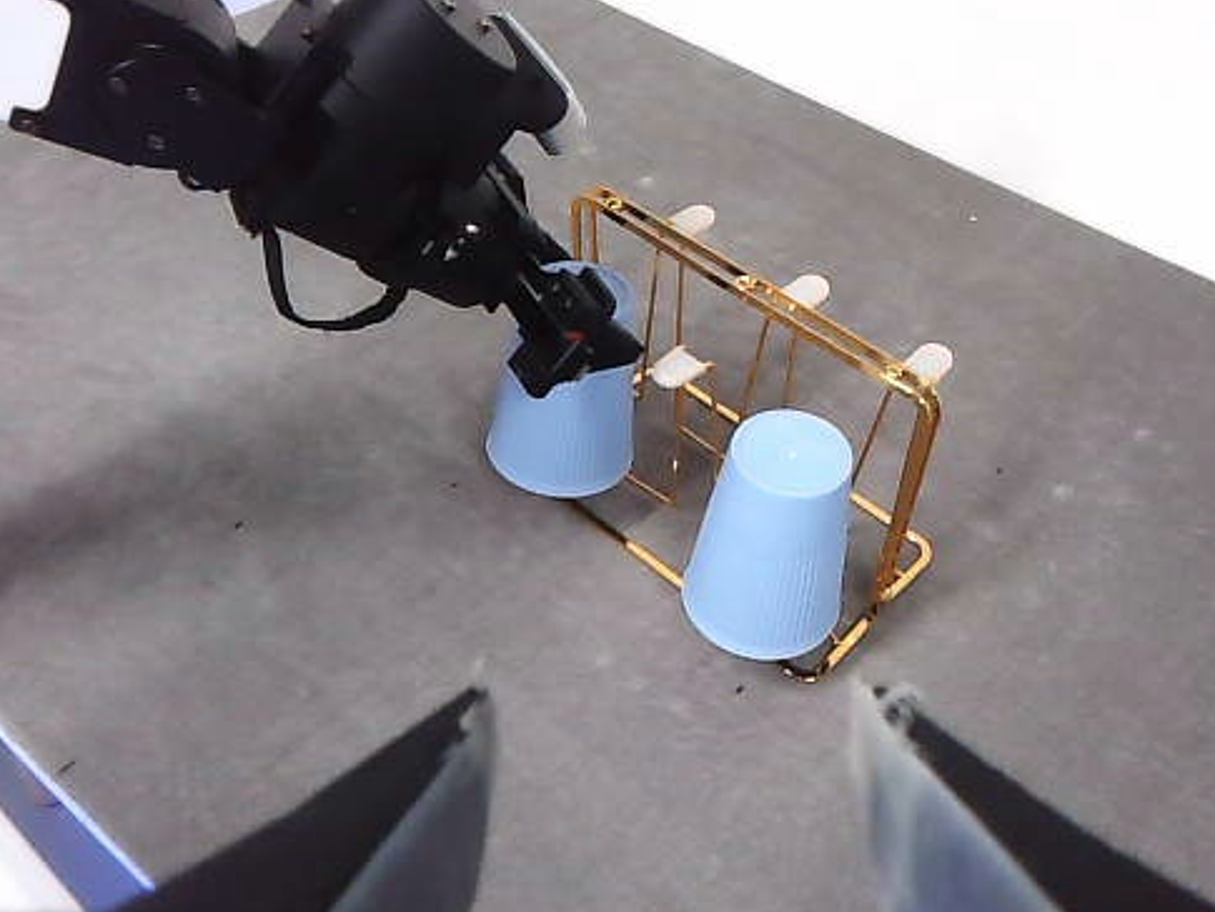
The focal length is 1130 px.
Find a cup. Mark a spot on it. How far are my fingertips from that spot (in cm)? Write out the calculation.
Where the fingertips would meet: pixel (695, 715), depth ≈ 13.4 cm
Cup: pixel (762, 582), depth ≈ 52.5 cm
Forward = object depth - fingertip depth = 52.5 - 13.4 = 39.1 cm
Right of the fingertips ≈ 3.1 cm
Down from the fingertips ≈ 1.4 cm
Total distance = √(forward² + right² + down²) = √(39.1² + 3.1² + 1.4²) = 39.2 cm
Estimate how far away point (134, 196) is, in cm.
80.8
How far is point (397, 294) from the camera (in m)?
0.53
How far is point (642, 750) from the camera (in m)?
0.56
